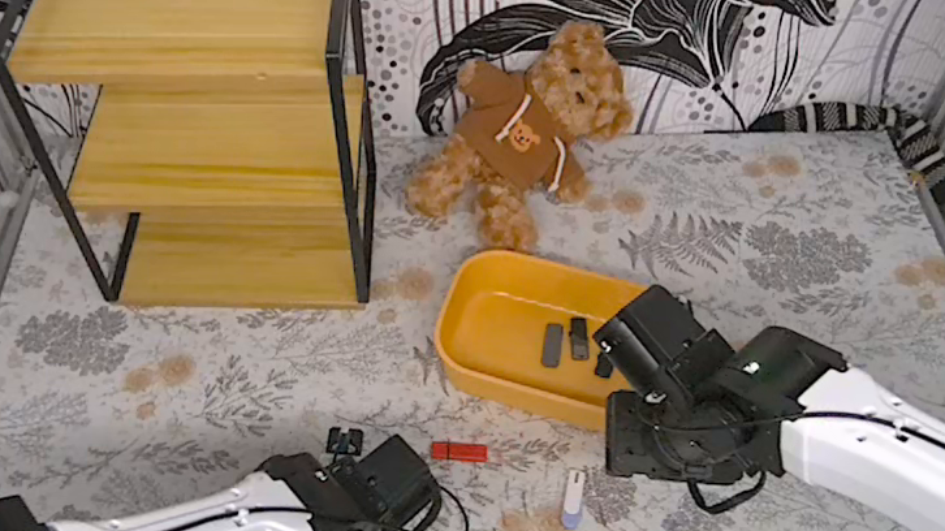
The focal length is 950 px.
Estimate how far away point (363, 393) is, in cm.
100.7
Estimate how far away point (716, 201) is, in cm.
116.9
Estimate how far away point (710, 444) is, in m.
0.605
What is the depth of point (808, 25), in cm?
114.7
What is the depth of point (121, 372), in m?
1.028
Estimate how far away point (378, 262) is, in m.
1.121
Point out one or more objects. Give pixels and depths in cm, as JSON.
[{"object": "brown teddy bear", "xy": [526, 134], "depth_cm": 112.2}, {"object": "wooden shelf black frame", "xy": [197, 109], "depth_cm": 103.9}, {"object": "striped black white plush tail", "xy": [906, 129], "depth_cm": 123.4}]
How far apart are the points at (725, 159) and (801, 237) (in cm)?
14.3
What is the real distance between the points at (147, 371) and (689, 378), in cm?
61.8
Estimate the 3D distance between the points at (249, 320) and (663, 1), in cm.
60.8
